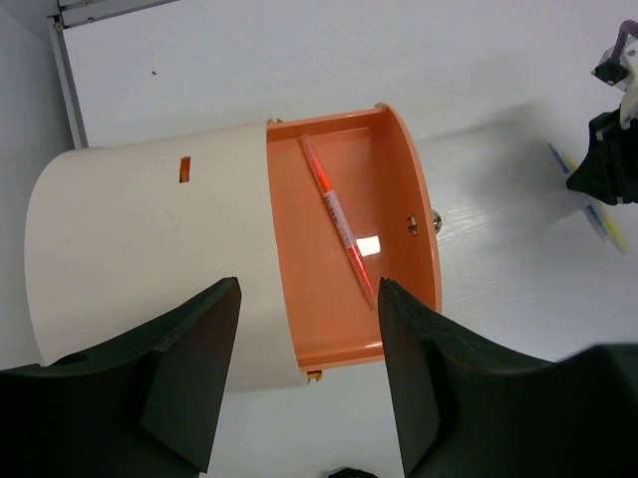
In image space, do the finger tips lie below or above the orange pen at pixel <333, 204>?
In the picture, the finger tips are below the orange pen at pixel <333, 204>.
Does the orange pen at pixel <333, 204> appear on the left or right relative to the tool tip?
That's right.
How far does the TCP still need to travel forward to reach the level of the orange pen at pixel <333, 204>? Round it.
I'd say 14 centimeters.
